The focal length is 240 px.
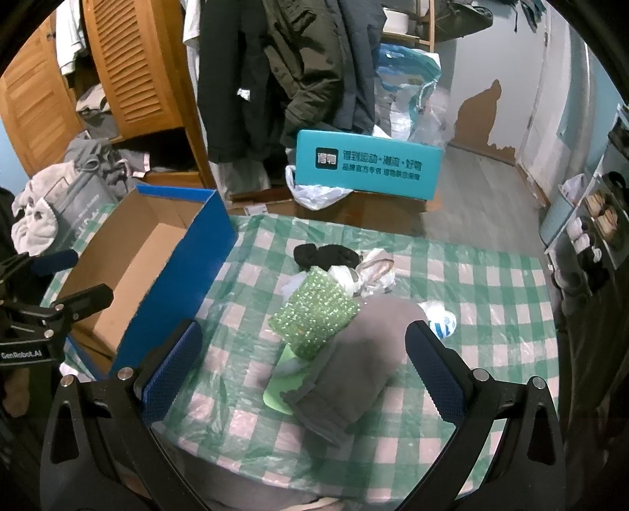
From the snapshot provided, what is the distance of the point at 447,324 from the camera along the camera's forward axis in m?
0.262

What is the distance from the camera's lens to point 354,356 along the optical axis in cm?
25.5

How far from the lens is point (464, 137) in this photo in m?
1.240

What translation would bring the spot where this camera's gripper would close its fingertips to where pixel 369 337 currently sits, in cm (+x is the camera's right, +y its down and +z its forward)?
(7.5, 6.2, 13.9)

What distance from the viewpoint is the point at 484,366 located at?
0.255 m

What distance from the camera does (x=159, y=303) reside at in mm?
250

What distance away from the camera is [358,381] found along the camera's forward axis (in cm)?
22.7

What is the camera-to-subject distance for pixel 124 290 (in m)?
0.372

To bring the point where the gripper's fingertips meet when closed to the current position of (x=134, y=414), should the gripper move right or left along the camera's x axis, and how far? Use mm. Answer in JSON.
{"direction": "left", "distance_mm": 49}

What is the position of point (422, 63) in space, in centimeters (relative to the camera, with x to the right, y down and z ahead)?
(25.1, -40.7, 35.2)

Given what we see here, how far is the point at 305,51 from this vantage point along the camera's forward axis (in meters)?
0.404

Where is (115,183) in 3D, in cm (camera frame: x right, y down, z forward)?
(-84.5, -31.6, 80.7)

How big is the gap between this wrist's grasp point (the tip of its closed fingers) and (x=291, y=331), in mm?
175

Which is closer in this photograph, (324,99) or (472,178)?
(324,99)

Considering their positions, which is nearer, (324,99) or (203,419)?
(203,419)

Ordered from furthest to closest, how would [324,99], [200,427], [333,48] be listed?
[324,99], [333,48], [200,427]

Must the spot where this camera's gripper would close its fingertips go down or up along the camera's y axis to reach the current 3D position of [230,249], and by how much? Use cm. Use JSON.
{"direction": "up", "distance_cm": 4.5}

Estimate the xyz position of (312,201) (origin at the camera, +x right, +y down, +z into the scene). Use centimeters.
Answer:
(1.9, -12.8, 57.6)

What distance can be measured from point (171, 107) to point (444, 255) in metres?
0.880

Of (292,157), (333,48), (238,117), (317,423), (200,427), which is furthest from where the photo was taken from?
(292,157)

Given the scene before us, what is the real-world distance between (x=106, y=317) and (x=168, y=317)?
215 millimetres

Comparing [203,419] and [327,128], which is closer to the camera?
[203,419]

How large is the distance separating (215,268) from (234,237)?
0.224 feet

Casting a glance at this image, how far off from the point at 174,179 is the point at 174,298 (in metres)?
0.821

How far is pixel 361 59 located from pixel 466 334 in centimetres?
54.5

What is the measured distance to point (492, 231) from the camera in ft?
2.810

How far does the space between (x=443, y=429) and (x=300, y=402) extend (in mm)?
200
